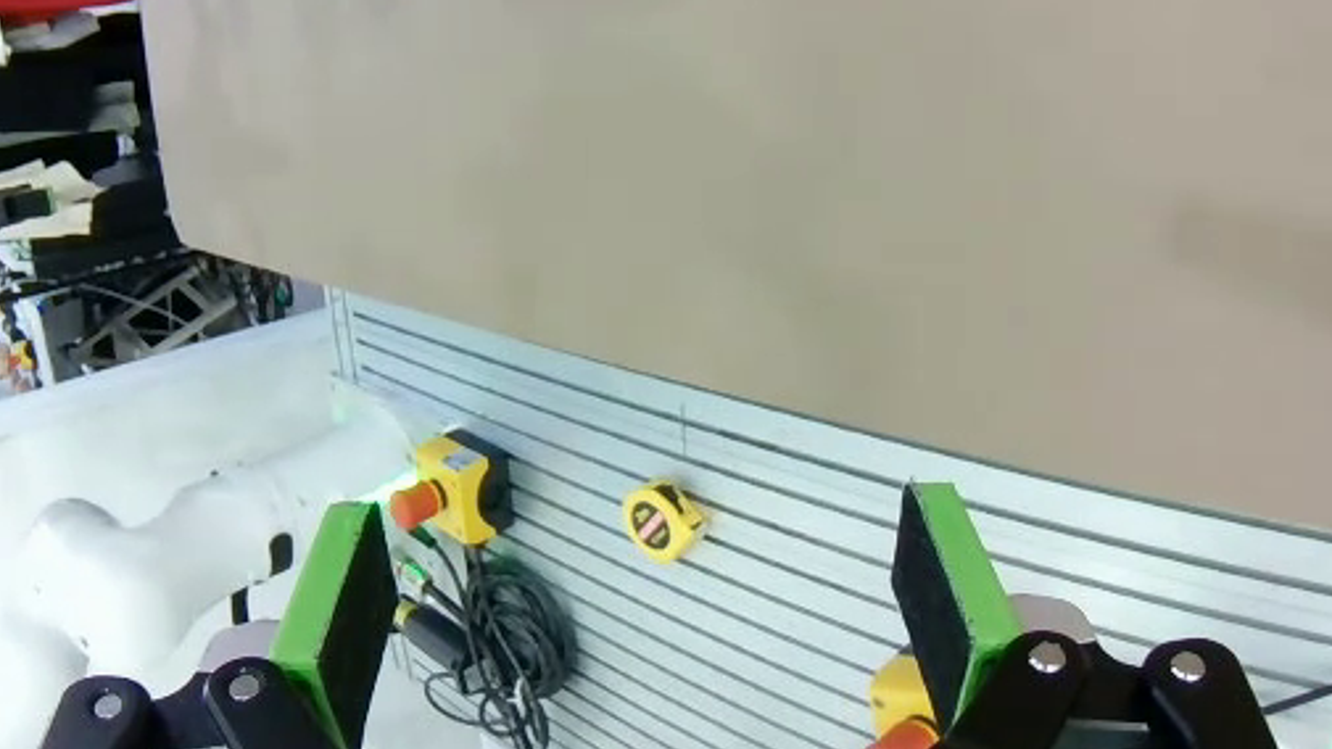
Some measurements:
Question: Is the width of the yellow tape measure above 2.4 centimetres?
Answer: yes

